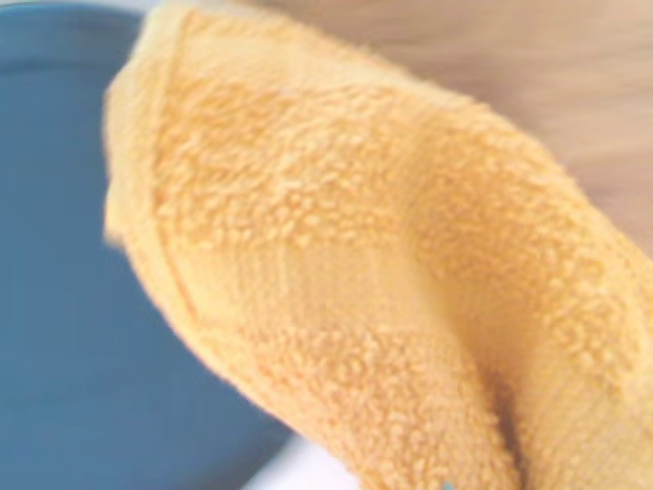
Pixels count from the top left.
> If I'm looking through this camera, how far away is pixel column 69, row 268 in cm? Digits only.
23.0
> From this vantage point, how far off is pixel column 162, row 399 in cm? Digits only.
24.4
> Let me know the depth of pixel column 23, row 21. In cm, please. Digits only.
21.7
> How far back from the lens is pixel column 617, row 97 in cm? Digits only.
25.2
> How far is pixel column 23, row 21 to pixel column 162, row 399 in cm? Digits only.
14.8
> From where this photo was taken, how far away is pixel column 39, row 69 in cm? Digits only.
21.9
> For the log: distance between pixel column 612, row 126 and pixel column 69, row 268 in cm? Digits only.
22.2
